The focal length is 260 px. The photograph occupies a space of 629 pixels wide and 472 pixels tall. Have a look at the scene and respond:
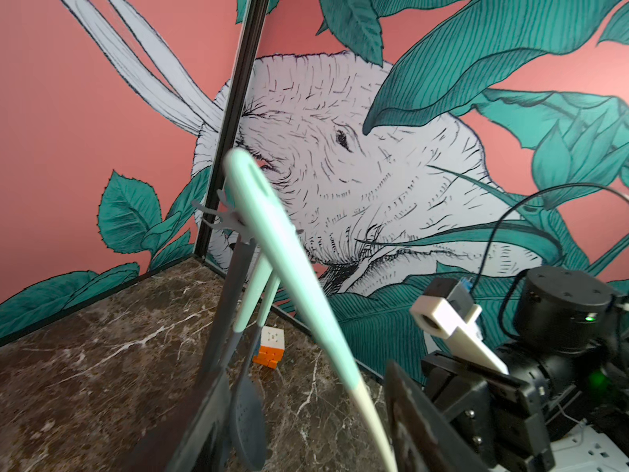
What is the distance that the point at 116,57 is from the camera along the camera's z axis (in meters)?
0.442

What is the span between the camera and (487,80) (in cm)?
52.9

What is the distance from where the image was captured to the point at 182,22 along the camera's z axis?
514 millimetres

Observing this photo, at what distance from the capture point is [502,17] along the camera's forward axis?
1.634 ft

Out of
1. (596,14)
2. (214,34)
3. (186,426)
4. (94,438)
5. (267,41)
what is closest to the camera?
(186,426)

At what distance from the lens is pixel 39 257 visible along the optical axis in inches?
18.27

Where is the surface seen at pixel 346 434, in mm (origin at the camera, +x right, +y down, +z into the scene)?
(62, 374, 547)

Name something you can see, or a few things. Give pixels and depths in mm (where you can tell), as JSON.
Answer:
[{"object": "handle", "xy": [285, 245]}, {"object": "colour cube", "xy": [270, 347], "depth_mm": 580}, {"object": "dark grey utensil rack", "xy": [245, 227]}]

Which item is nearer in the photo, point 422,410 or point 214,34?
point 422,410

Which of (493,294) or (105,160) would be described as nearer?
(105,160)

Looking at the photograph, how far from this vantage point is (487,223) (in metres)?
0.598

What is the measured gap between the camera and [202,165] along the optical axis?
74.1cm

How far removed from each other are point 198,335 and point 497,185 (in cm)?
72.3

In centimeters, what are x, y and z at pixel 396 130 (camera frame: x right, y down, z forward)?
(18.6, -22.8, 60.9)

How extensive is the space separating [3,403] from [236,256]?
45.7 centimetres

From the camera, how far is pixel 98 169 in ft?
1.623

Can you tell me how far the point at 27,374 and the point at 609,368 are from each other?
29.69 inches

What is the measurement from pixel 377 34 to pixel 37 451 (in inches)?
34.91
